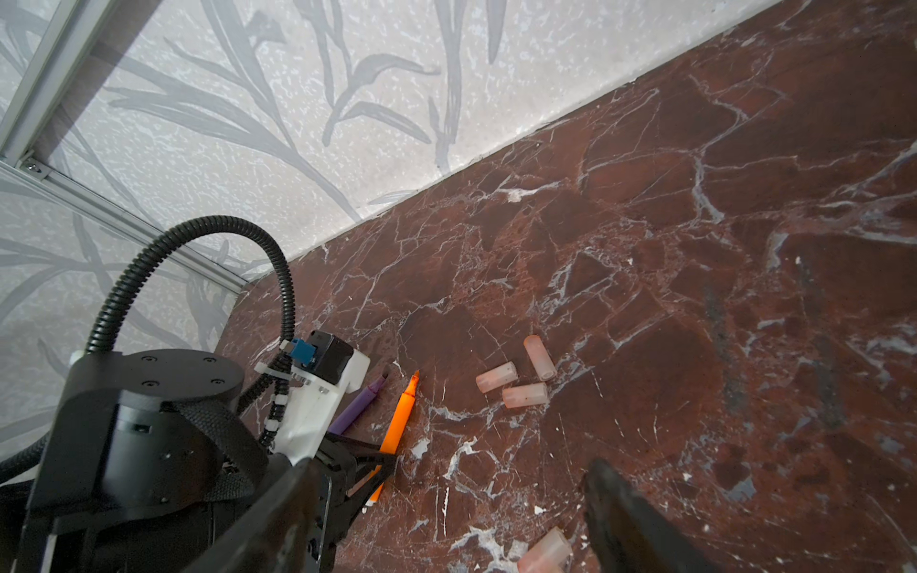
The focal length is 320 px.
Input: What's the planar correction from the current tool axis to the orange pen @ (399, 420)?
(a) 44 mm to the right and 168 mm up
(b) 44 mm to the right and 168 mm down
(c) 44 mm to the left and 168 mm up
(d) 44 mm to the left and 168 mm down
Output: d
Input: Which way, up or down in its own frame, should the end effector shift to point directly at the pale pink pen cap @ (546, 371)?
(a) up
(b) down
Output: b
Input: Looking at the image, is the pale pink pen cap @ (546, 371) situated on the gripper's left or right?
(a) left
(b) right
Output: b
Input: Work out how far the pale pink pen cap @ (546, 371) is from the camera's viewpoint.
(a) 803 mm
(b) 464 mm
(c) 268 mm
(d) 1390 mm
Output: c
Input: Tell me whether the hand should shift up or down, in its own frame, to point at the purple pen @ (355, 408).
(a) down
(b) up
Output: a
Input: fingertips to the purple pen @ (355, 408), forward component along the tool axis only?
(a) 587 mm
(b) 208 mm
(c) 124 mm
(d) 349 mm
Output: b
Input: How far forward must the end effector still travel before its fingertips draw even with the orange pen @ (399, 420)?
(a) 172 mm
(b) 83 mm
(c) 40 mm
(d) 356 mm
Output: a
